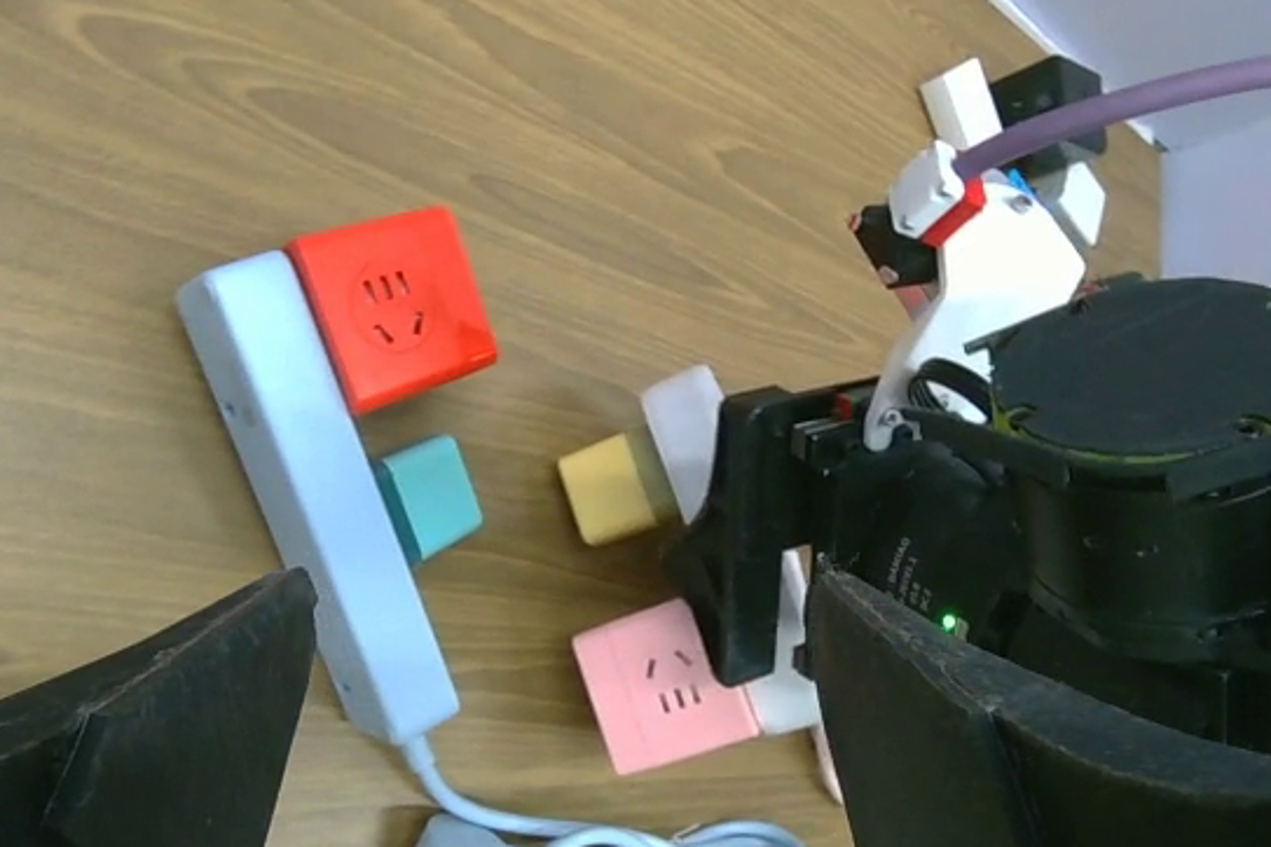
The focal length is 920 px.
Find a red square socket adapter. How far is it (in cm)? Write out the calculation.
Pixel: (389, 284)
Edges: (366, 224), (428, 388)
Size in pixels = √((428 − 366)² + (388 − 224)²) = 175 px
True size ≈ 5.7 cm
Depth = focal length × true size / size in pixels = 920 × 5.7 / 175 = 30.0 cm
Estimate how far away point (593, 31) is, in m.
0.44
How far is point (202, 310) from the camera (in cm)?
29.0
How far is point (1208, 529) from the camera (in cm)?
16.2
